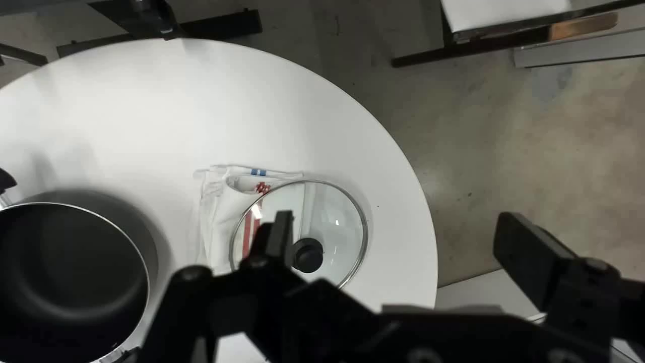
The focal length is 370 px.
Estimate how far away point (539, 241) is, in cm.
13.0
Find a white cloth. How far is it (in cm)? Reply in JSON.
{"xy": [236, 184], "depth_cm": 57.7}
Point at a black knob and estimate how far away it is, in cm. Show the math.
Position in the image: (308, 247)
Opposite edges: (308, 237), (308, 272)
Span in the image = 272 - 237 = 35 px
True span ≈ 5.6 cm
Distance = focal length × true span / span in the image = 370 × 5.6 / 35 = 59.2 cm
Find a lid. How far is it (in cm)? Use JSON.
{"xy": [330, 225], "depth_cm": 66.4}
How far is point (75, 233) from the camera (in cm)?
58.3
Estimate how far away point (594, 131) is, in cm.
168.4
